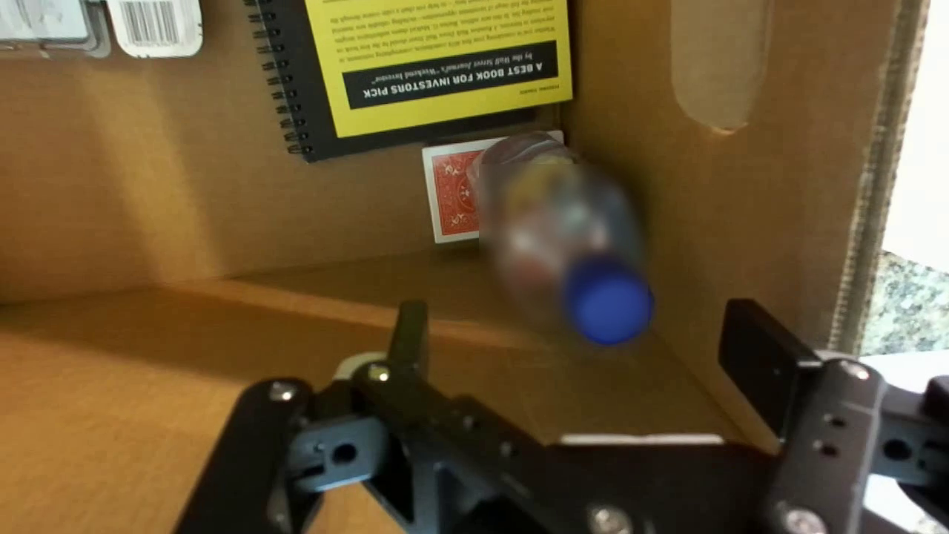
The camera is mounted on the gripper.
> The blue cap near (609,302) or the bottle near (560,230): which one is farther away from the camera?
the bottle
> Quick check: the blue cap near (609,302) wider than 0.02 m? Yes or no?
yes
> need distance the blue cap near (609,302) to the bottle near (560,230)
1.9 in
